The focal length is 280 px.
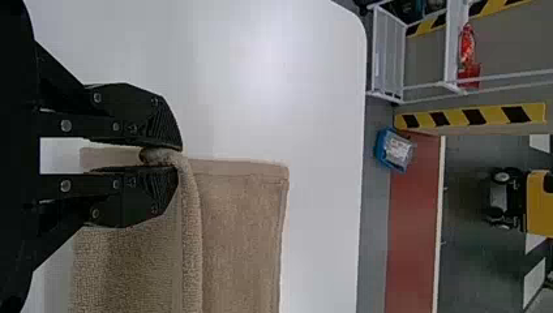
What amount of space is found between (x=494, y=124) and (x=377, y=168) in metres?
0.70

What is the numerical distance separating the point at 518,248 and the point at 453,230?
9.717 ft

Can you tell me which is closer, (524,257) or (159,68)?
(159,68)

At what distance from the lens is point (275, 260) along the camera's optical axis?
0.32m

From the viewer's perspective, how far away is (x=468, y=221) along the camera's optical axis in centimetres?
318.9

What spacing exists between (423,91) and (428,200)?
1.06 meters

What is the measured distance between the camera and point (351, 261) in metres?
0.42

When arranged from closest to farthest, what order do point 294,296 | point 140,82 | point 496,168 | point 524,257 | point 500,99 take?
point 140,82 → point 294,296 → point 500,99 → point 496,168 → point 524,257

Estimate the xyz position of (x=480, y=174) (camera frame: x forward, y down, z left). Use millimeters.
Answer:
(3436, 230, -2505)

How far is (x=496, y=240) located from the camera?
3896 mm

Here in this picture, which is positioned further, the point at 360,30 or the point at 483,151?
the point at 483,151

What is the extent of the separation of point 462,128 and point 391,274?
44.82 inches

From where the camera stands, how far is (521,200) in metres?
3.48

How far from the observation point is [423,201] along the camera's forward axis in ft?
7.79

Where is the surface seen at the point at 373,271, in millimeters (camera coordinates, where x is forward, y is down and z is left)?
(1915, 795, -662)

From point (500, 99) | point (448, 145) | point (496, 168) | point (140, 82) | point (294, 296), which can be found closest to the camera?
point (140, 82)

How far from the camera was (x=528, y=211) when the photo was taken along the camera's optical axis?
3359 mm

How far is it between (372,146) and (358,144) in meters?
1.52

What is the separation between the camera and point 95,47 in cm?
22.1

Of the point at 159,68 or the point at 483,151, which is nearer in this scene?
the point at 159,68

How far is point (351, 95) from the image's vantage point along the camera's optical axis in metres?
0.41

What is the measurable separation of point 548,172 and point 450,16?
3.22m

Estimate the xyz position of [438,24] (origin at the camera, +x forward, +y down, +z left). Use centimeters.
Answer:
(180.8, -84.9, -104.9)
